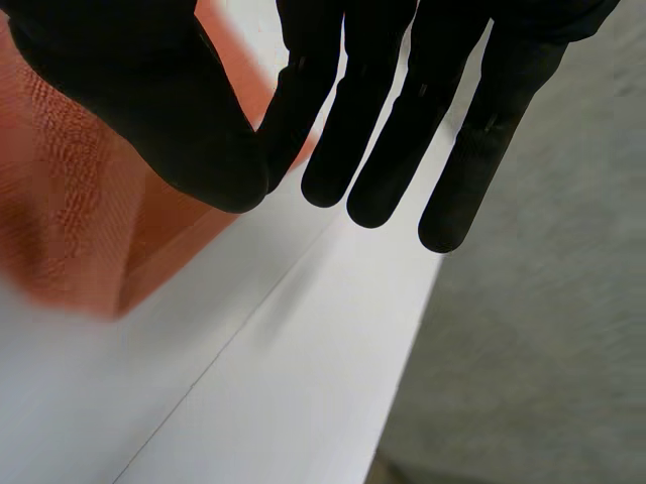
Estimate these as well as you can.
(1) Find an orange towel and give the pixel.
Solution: x=62, y=211
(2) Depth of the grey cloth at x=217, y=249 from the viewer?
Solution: I can't find the grey cloth in this picture.
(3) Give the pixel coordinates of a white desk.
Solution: x=232, y=394
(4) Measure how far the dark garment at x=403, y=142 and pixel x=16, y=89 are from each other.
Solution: I don't see any dark garment in this image.
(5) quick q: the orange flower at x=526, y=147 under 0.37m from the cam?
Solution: I don't see any orange flower in this image.
